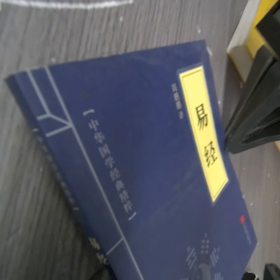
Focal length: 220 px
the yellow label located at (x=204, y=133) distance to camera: 16 centimeters
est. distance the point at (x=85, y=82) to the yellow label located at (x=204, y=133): 9 centimeters
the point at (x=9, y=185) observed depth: 10 centimeters
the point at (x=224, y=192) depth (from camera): 17 centimeters
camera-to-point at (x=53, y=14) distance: 12 centimeters
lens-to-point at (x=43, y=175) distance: 11 centimeters
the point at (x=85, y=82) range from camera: 11 centimeters
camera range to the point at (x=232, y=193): 18 centimeters
